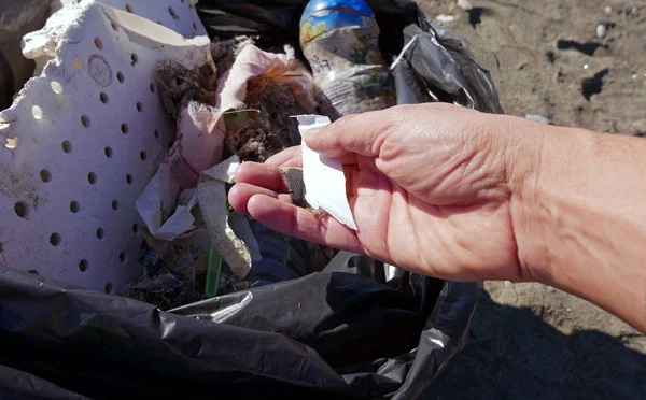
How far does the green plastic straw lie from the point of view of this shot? 50.4 cm
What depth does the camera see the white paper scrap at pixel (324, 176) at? 46.8 cm
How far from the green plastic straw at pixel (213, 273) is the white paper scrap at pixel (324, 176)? 10.1 cm
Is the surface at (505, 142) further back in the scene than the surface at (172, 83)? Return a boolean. False
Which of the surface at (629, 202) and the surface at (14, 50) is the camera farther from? The surface at (14, 50)
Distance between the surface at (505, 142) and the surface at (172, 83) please 24.2 cm
